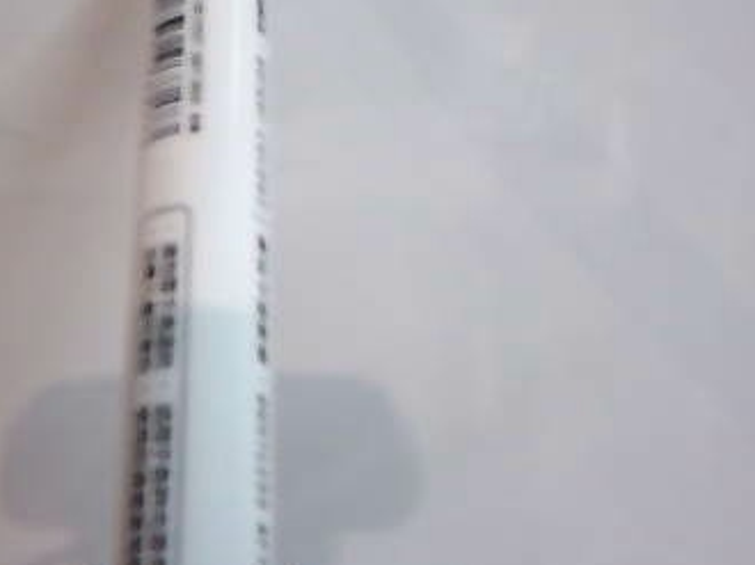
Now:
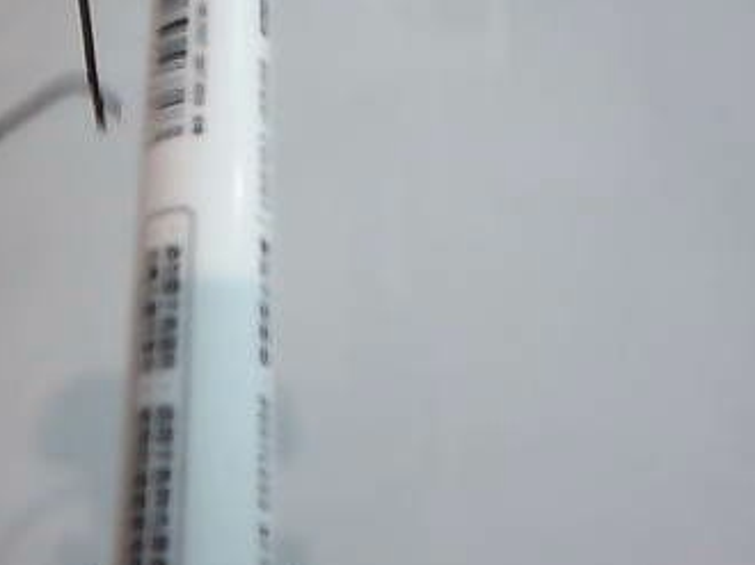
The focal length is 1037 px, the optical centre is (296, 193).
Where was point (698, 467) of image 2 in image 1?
out of view
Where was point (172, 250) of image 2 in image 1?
moved
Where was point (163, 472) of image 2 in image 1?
moved
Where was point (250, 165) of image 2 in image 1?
moved
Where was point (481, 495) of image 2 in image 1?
out of view
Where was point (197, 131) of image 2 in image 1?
moved
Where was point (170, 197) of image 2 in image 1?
moved
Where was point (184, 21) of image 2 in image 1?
moved
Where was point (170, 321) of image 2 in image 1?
moved
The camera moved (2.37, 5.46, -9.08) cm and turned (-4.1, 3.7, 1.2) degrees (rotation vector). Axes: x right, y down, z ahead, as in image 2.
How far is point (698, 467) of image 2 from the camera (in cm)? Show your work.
Same point in image 1: out of view, so can't triangulate
Depth by eye ≈ 37.7 cm
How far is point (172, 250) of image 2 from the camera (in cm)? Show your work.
Same point in image 1: it moved, so can't triangulate
Depth by eye ≈ 10.3 cm
